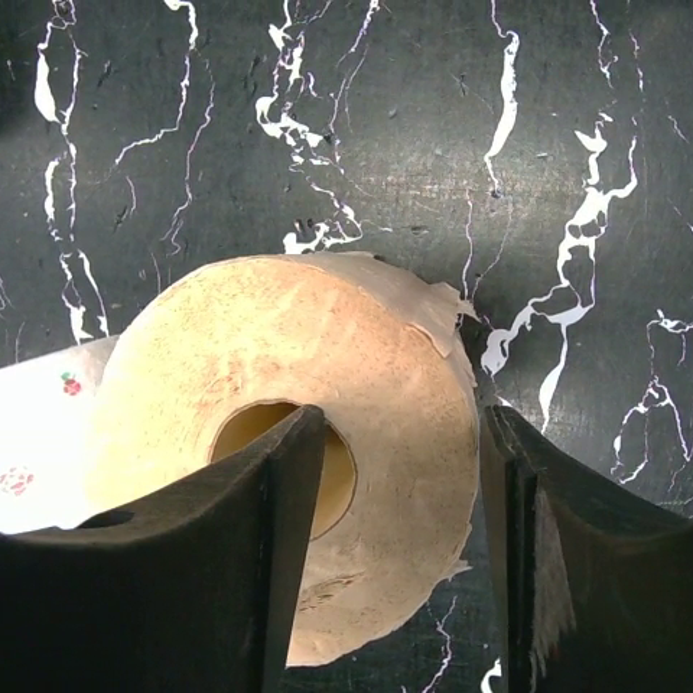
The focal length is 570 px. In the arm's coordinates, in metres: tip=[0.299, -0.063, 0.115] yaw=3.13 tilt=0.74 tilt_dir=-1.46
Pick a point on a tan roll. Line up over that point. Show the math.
Tan roll: pixel (253, 338)
Spot straight below the gripper: (401, 415)
Gap right in the image: about -0.037 m
Gap up in the image: about 0.020 m
Image right, in the arm's axes = (cos(yaw), sin(yaw)) = (cos(3.13), sin(3.13)) = (-1.000, 0.012)
Image up, in the arm's axes = (-sin(yaw), cos(yaw)) = (-0.012, -1.000)
Move = gap right * image right + gap up * image up = -0.037 * (-1.000, 0.012) + 0.020 * (-0.012, -1.000) = (0.037, -0.020) m
New position = tip + move = (0.299, -0.063) + (0.037, -0.020) = (0.336, -0.083) m
Length of the move = sqrt(0.037^2 + (-0.020)^2) = 0.042 m
Lined up before moving (within 0.02 m)? 0.042 >= 0.02, so no
